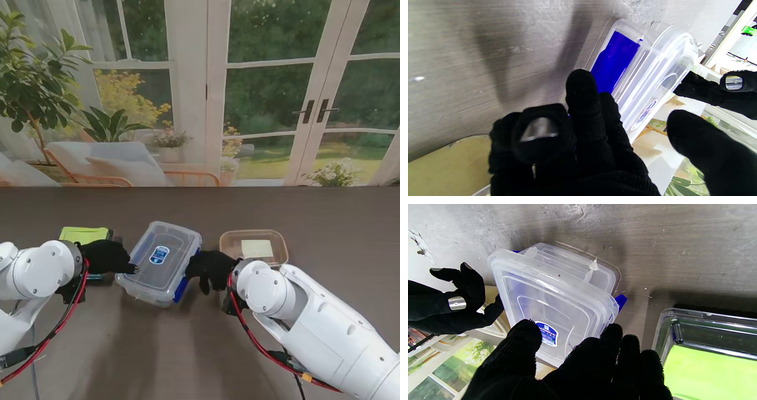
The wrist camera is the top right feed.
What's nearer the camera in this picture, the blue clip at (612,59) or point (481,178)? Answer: point (481,178)
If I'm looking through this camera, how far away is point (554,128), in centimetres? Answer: 7.1cm
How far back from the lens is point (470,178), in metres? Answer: 0.103m
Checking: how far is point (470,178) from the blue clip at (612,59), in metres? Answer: 0.149m
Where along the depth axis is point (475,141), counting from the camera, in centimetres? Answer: 12.7cm
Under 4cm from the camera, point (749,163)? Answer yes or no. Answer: no
